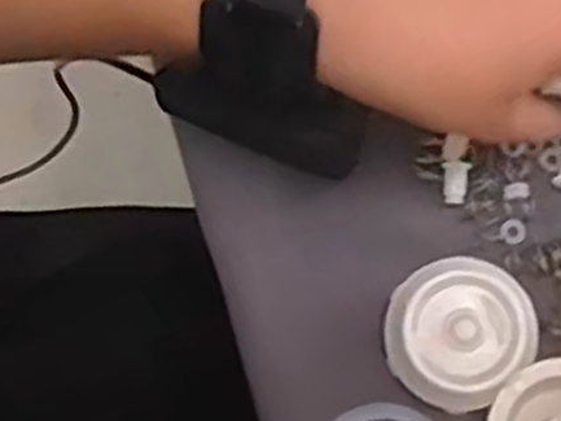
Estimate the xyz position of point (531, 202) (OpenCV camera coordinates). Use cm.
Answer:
(9.6, -0.3, 37.2)

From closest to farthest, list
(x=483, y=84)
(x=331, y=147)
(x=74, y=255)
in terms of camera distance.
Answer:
(x=483, y=84) < (x=331, y=147) < (x=74, y=255)

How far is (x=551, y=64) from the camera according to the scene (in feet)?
0.97

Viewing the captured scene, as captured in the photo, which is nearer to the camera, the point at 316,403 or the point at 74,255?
the point at 316,403

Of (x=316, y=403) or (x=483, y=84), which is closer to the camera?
(x=483, y=84)

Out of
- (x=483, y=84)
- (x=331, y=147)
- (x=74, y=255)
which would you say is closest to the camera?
(x=483, y=84)

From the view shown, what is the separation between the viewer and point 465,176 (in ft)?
1.22

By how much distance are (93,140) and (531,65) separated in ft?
3.04

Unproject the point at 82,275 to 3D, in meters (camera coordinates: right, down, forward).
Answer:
(-0.097, 0.032, 0.497)

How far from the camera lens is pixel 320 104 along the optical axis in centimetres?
32.4

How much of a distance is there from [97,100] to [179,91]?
0.82 meters

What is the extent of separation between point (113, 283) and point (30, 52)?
19.1cm

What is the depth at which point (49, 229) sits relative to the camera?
55.2cm

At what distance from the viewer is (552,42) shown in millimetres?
296

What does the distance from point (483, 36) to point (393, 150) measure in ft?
0.28

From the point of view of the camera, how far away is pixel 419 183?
14.80 inches

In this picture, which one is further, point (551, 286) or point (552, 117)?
point (551, 286)

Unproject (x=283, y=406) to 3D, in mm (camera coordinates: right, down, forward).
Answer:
(1, 74, 376)

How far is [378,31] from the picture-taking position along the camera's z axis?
0.952 ft

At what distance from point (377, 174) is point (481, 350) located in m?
0.08

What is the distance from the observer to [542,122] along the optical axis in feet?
1.07

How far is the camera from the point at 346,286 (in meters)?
0.38

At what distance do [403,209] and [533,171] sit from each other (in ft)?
0.17
